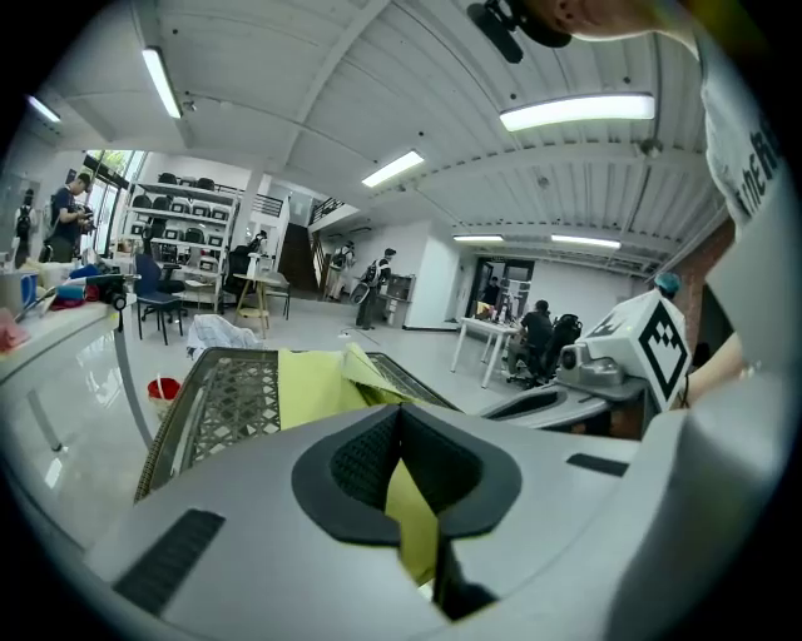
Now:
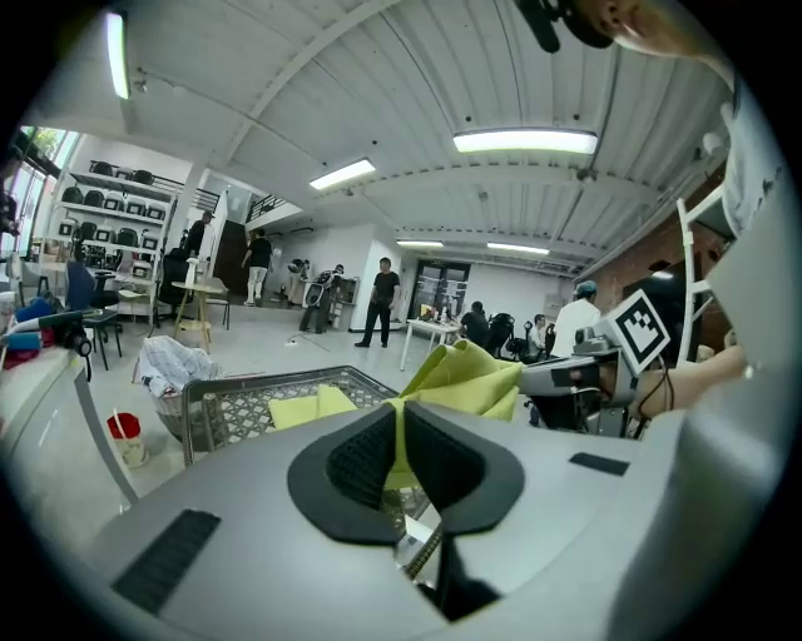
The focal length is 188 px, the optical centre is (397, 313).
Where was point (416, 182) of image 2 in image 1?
[469, 171]
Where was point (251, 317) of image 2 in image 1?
[309, 309]
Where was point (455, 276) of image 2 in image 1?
[518, 274]
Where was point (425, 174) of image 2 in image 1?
[478, 162]
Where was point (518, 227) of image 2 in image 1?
[584, 217]
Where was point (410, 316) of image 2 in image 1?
[467, 315]
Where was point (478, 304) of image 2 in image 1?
[542, 304]
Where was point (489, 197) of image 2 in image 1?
[549, 182]
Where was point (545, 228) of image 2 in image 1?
[614, 217]
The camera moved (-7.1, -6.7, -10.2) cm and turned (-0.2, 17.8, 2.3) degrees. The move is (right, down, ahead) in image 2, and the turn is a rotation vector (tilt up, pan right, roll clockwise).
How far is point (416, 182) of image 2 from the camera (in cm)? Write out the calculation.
In image 1: (469, 171)
Lens distortion: too large to triangulate
Estimated depth: about 235.8 cm
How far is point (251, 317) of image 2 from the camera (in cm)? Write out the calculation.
In image 1: (309, 309)
Lens distortion: too large to triangulate
Estimated depth: about 318.8 cm
